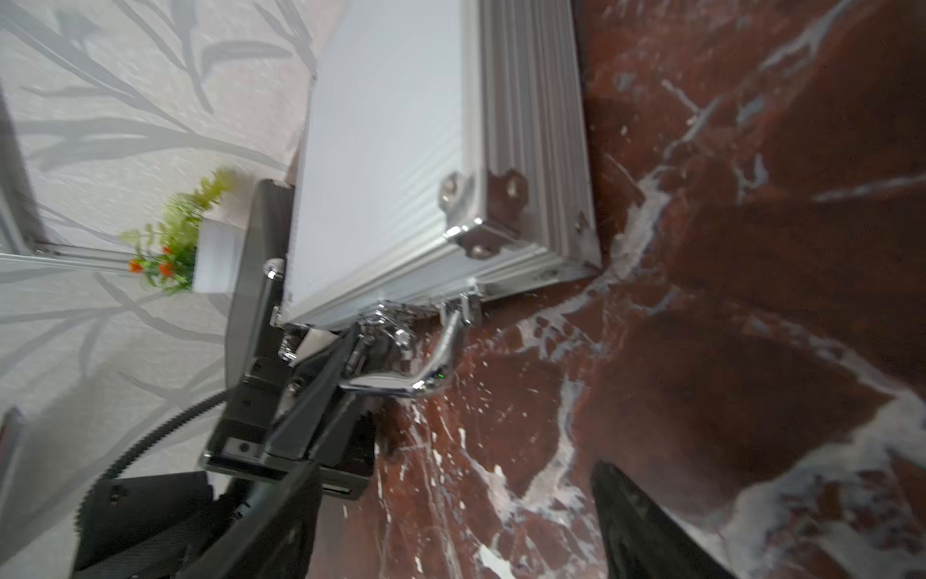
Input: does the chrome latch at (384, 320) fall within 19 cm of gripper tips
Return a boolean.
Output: true
